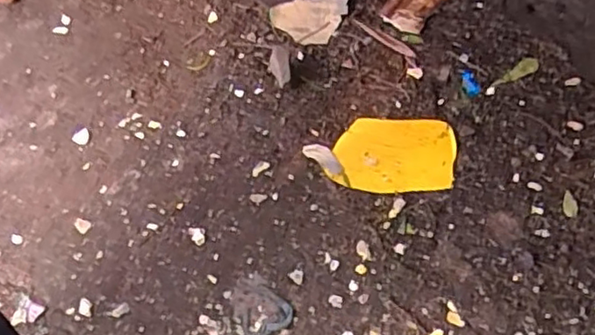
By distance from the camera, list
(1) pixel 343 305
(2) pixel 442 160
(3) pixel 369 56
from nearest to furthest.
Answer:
(1) pixel 343 305 < (2) pixel 442 160 < (3) pixel 369 56

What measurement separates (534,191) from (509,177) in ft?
0.148

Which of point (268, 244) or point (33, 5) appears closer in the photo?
point (268, 244)

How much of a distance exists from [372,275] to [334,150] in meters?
0.234

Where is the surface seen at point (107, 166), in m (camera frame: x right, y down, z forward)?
(-0.338, -0.002, 1.129)

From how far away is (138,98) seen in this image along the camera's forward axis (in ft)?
3.898

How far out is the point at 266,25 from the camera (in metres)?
1.242

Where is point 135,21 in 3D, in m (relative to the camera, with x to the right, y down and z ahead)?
(-0.327, -0.295, 1.284)

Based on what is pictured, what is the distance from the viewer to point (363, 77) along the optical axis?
1.185m

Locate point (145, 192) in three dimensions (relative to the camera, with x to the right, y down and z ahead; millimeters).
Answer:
(-262, 43, 1094)

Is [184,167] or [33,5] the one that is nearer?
[184,167]

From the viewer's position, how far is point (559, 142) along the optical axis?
1086 millimetres

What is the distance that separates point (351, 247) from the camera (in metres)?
1.019

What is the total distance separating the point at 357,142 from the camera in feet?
3.637

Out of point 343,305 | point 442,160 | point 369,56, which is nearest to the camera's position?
point 343,305

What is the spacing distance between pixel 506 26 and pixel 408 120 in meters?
0.285

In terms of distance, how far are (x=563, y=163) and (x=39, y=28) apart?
3.370ft

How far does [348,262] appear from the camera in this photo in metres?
1.008

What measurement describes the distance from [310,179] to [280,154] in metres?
0.071

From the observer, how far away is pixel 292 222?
3.450 ft

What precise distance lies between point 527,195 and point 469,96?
0.714ft

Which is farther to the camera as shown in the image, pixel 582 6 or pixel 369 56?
pixel 369 56

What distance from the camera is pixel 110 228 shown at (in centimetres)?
106.5
